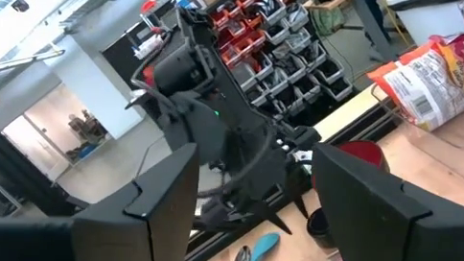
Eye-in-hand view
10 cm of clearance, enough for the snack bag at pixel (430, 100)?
yep
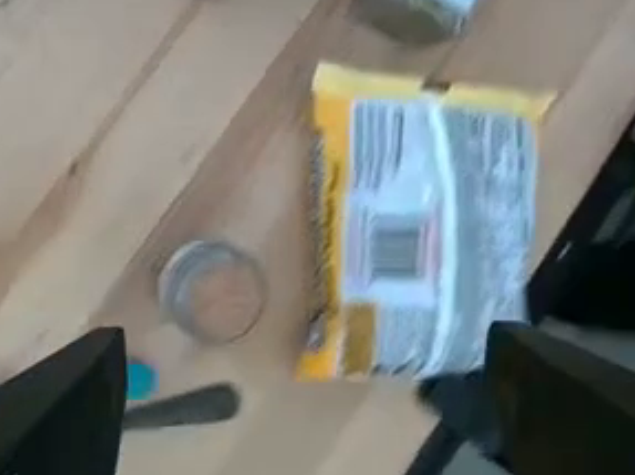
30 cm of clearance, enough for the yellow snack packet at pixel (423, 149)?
yep
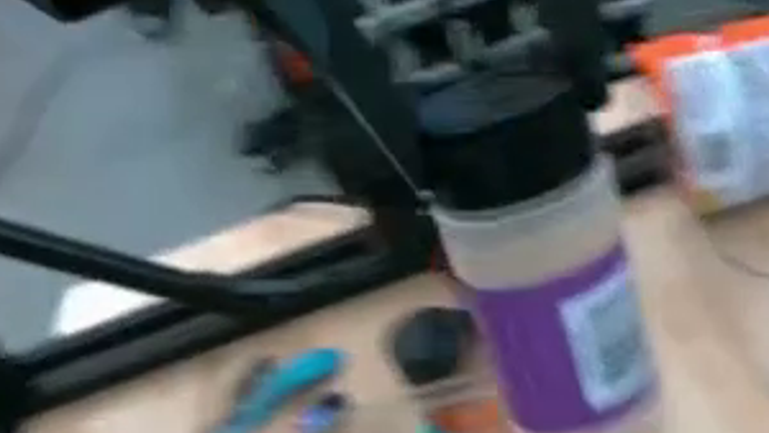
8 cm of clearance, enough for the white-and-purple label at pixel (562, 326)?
yep
